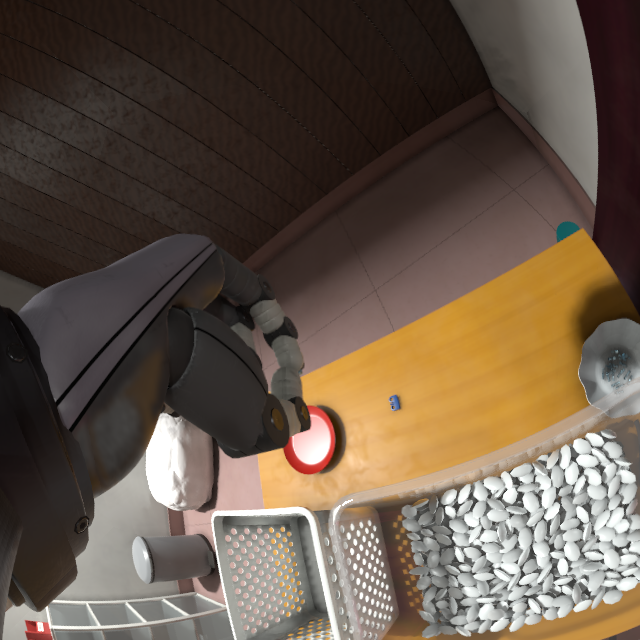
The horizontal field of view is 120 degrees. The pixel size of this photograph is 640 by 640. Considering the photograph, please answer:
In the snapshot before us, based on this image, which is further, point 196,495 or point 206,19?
point 196,495

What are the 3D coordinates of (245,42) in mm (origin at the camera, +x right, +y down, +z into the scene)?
(-232, -863, 655)

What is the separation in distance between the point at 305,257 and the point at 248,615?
4.294 feet

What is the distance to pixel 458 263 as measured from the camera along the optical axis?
2.892 feet

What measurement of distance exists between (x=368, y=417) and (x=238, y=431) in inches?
11.61

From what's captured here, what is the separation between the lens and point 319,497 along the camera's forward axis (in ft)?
1.18

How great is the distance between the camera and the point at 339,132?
1.01 meters

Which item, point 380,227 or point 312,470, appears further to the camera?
point 380,227

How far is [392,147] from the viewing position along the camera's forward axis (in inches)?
42.84

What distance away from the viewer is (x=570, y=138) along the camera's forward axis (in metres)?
0.49

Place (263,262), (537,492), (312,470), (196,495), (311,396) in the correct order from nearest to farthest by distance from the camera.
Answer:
1. (537,492)
2. (312,470)
3. (311,396)
4. (196,495)
5. (263,262)

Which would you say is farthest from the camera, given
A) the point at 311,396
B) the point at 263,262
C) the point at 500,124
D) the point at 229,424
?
the point at 263,262

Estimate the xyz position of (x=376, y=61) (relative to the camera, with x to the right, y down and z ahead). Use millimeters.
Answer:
(192, -877, 767)

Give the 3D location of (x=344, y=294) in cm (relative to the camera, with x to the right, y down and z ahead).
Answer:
(9.3, -9.7, 115.4)

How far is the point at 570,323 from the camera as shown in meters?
0.23

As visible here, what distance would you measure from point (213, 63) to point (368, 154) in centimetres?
69.4

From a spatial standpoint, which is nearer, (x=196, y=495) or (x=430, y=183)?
(x=430, y=183)

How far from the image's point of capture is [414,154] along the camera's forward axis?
3.696 ft

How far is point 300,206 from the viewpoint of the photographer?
4.250ft

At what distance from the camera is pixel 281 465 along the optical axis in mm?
419

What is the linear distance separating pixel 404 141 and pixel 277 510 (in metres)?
1.28

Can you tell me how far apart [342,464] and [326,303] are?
88.0 cm

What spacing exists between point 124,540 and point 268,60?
220.4 cm
